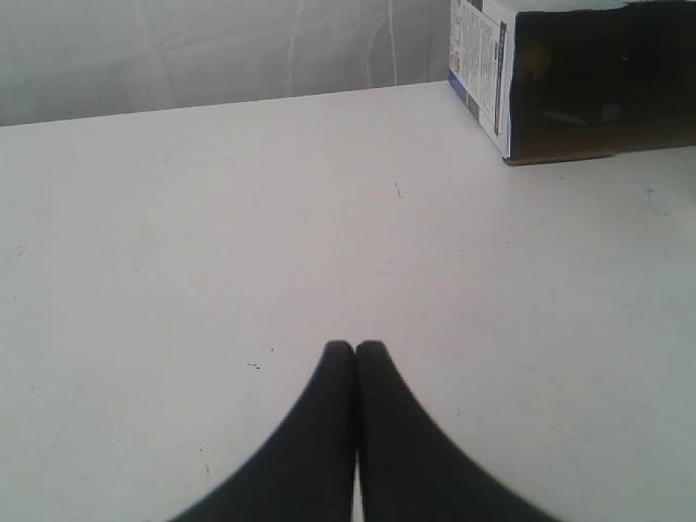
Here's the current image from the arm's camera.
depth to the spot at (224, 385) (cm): 31
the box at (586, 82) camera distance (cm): 48
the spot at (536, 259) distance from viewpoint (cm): 39
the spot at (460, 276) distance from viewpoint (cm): 38
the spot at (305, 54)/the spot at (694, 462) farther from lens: spot at (305, 54)
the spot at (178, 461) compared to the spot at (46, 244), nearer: spot at (178, 461)
